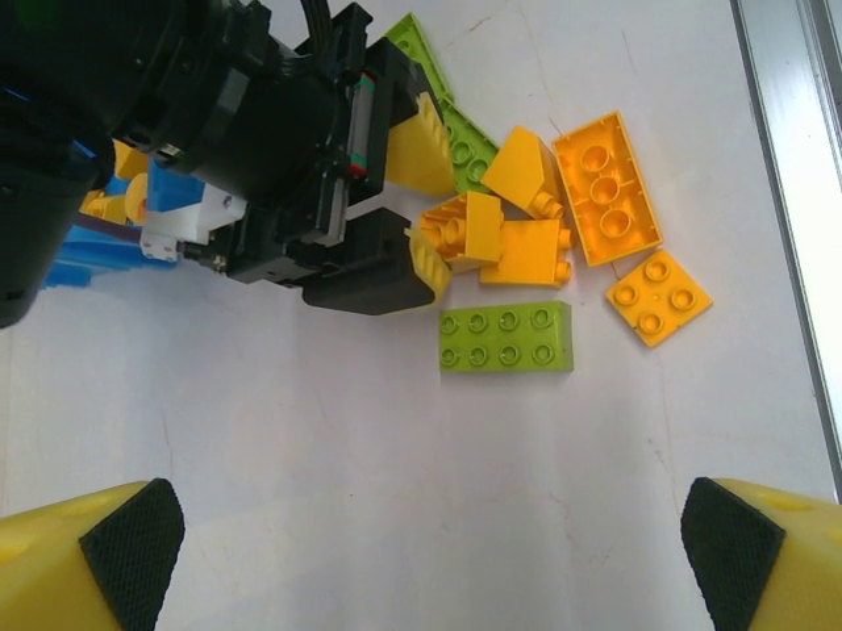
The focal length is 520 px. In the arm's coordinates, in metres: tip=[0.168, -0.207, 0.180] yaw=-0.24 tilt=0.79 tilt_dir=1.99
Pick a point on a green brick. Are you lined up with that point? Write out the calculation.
Green brick: at (516, 338)
Going straight down, the gripper lands at: (625, 435)
Offset right in the image ≈ -0.041 m
Offset up in the image ≈ 0.045 m
Image right, in the arm's axes = (cos(yaw), sin(yaw)) = (cos(-0.24), sin(-0.24)) = (0.971, -0.238)
Image up, in the arm's axes = (-sin(yaw), cos(yaw)) = (0.238, 0.971)
Move = offset right × image right + offset up × image up = -0.041 × (0.971, -0.238) + 0.045 × (0.238, 0.971) = (-0.029, 0.053) m
New position = tip + move = (0.168, -0.207) + (-0.029, 0.053) = (0.139, -0.154) m
Length of the move = √((-0.029)² + 0.053²) = 0.060 m
Lined up (within 0.02 m)? 0.060 ≥ 0.02, so no
